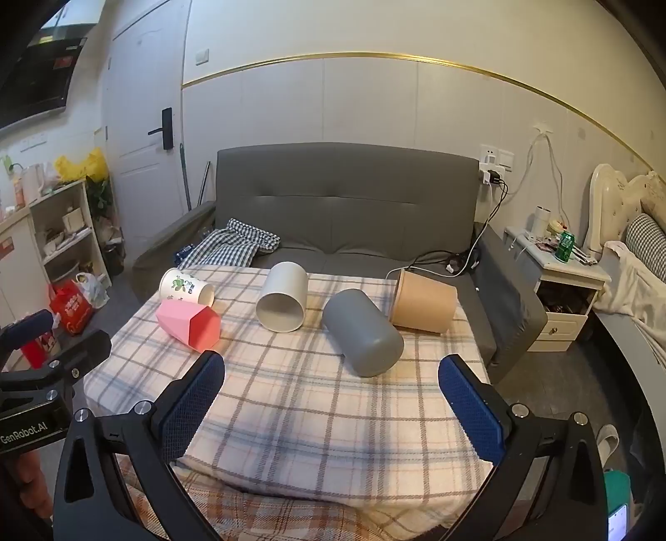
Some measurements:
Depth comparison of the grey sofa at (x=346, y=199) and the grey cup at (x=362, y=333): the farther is the grey sofa.
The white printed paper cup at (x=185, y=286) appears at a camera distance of 36.6 centimetres.
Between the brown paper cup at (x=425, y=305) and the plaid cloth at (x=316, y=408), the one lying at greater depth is the brown paper cup.
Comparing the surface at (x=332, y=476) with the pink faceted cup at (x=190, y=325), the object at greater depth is the pink faceted cup at (x=190, y=325).
